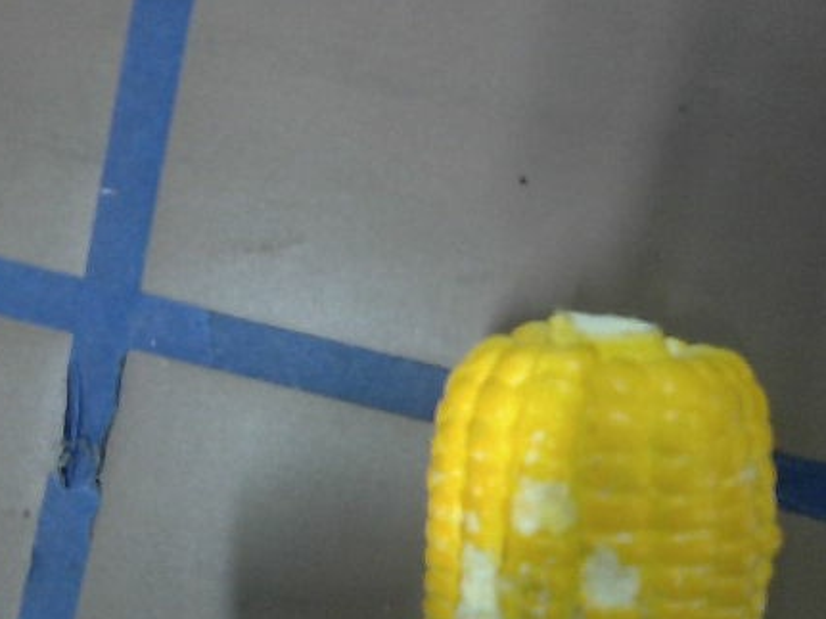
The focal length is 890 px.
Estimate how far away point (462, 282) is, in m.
0.155
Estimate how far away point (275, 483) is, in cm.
15.9
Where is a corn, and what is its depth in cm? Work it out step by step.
Position in the image: (602, 531)
Edge pixels: (425, 565), (768, 582)
Apparent size = √((768 − 425)² + (582 − 565)²) = 343 px
Physical size ≈ 4.9 cm
Distance = focal length × physical size / apparent size = 890 × 4.9 / 343 = 12.7 cm
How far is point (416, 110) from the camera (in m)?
0.151
